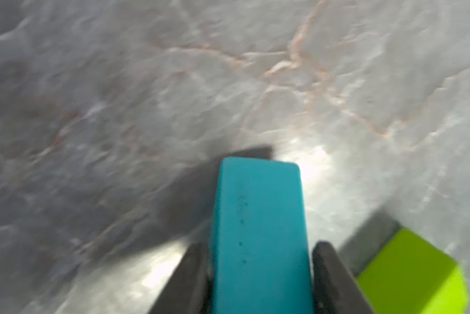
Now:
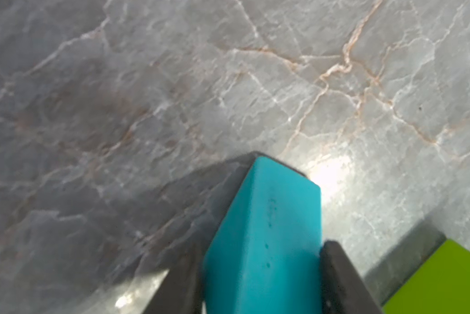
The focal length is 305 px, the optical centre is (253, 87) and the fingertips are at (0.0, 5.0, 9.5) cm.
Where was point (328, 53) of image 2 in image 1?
[274, 49]
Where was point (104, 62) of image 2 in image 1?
[26, 64]
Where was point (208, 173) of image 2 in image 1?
[150, 175]
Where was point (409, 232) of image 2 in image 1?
[364, 223]
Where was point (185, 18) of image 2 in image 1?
[116, 17]
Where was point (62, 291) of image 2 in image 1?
out of view
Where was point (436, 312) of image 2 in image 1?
[389, 298]
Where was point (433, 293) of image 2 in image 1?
[387, 280]
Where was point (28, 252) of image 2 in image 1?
out of view
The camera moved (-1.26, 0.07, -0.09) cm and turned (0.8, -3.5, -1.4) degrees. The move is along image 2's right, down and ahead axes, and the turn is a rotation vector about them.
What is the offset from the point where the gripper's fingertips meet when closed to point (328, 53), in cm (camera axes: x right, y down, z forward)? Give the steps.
In image 1: (274, 49)
Lens distortion: small
Corrected for the turn = (274, 49) rotated by (-0.8, 3.5, 1.4) degrees = (294, 54)
Shift in x = 294 - 328 = -34 px
Pixels from centre = 294 - 253 = 41 px
Depth = (focal length · move right - pixels from centre · move ahead) / shift = (305 · (-1.26) - 41 · (-0.09)) / (-34) = (-384.3 - (-3.69)) / (-34) = -380.61 / (-34) = 11.2 cm
Right of the camera = (x - centre x) · depth / focal length = (328 - 253) · 11.2 / 305 = 2.8 cm
Down from the camera = (y - centre y) · depth / focal length = (53 - 87) · 11.2 / 305 = -1.2 cm
From the fingertips = (right, down, depth) - fingertips = (2.8, -1.2, 11.2) - (0.0, 5.0, 9.5) = (2.8, -6.2, 1.7) cm
Would the fingertips close on that exact spot? no
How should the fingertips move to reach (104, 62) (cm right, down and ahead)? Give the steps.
In image 1: (26, 64)
Lens distortion: small
Corrected for the turn = (26, 64) rotated by (-0.8, 3.5, 1.4) degrees = (54, 64)
Shift in x = 54 - 104 = -50 px
Pixels from centre = 54 - 253 = -199 px
Depth = (focal length · move right - pixels from centre · move ahead) / shift = (305 · (-1.26) - (-199) · (-0.09)) / (-50) = (-384.3 - 17.91) / (-50) = -402.21 / (-50) = 8.0 cm
Right of the camera = (x - centre x) · depth / focal length = (104 - 253) · 8.0 / 305 = -3.9 cm
Down from the camera = (y - centre y) · depth / focal length = (62 - 87) · 8.0 / 305 = -0.7 cm
From the fingertips = (right, down, depth) - fingertips = (-3.9, -0.7, 8.0) - (0.0, 5.0, 9.5) = (-3.9, -5.7, -1.5) cm
Would the fingertips close on that exact spot? no
